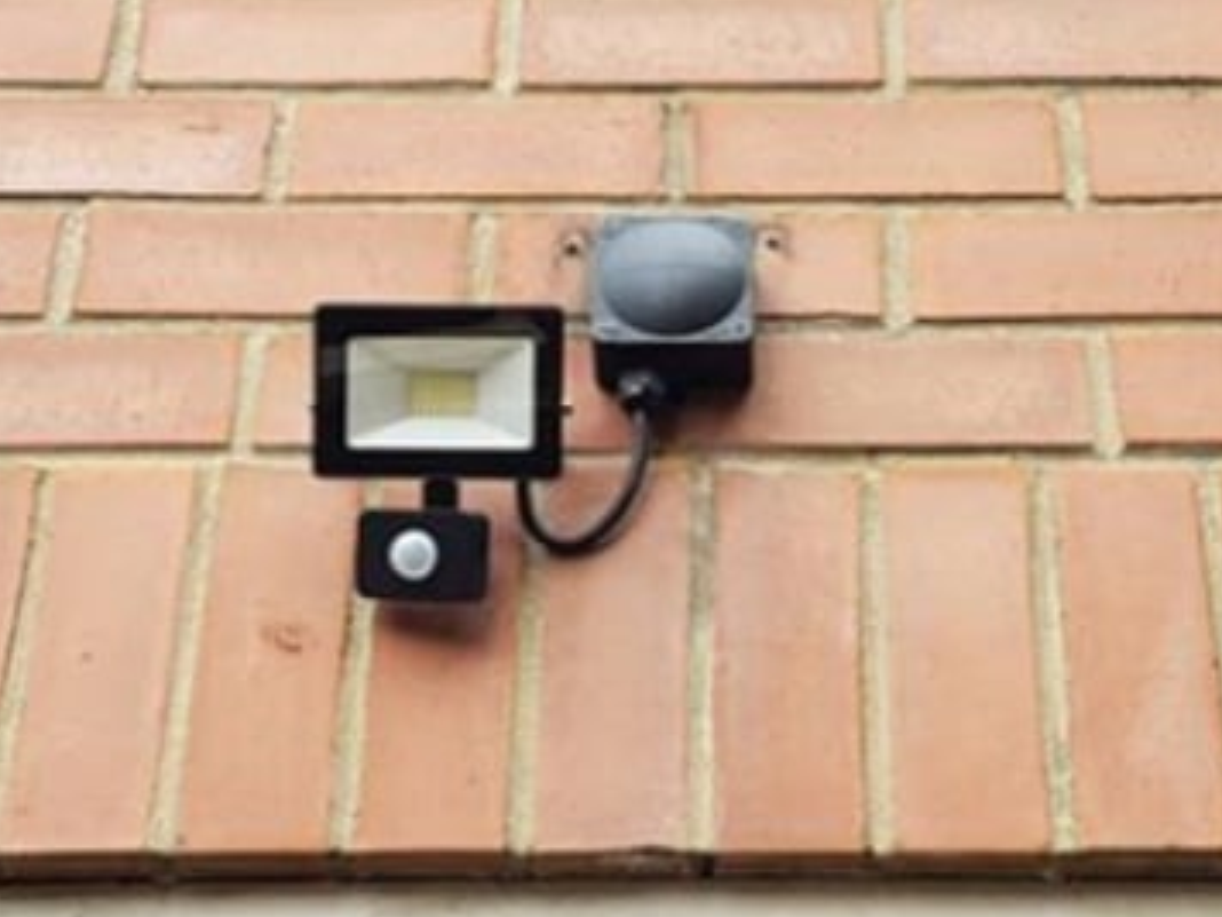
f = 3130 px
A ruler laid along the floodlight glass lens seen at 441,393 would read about 0.1 m.
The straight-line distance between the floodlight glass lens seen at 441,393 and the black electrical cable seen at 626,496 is 0.1 m.
